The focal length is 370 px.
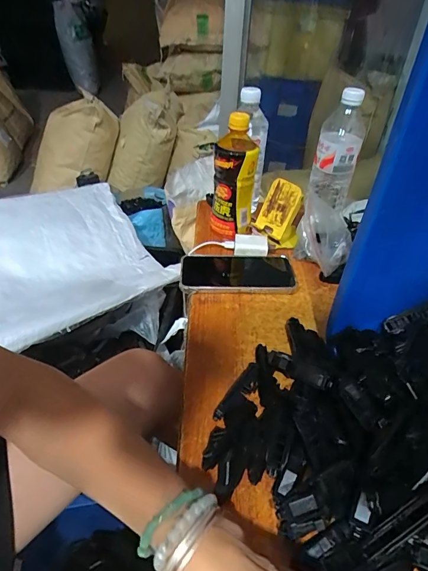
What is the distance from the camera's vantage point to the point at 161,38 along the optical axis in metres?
1.87

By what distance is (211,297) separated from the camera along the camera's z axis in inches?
20.59

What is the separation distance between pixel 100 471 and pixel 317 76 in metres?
1.99

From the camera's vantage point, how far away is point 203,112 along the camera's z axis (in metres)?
1.59

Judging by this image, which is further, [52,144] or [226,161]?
[52,144]

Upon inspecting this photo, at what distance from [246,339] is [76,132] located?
120.2cm

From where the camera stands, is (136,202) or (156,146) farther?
(156,146)

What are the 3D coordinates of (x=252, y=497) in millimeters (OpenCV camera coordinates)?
(33, 183, 321)

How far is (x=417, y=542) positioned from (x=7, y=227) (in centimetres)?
93.5

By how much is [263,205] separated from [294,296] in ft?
0.63

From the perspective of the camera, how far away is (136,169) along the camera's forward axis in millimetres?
1438

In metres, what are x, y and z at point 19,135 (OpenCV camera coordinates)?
(-1.182, -0.916, 2.270)

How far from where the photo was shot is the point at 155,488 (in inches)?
10.14

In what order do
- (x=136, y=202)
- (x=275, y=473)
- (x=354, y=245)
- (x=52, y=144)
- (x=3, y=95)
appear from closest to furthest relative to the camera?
(x=275, y=473), (x=354, y=245), (x=136, y=202), (x=52, y=144), (x=3, y=95)

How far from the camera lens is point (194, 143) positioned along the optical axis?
137.1cm

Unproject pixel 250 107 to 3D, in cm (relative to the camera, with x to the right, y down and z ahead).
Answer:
(5.9, -28.2, 59.2)

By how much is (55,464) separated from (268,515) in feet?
0.58

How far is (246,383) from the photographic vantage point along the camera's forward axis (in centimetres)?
40.2

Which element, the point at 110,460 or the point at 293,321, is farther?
the point at 293,321

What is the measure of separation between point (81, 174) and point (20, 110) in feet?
4.61

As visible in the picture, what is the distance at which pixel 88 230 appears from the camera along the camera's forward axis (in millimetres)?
968

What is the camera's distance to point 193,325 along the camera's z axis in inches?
18.84

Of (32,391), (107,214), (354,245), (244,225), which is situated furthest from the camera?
(107,214)
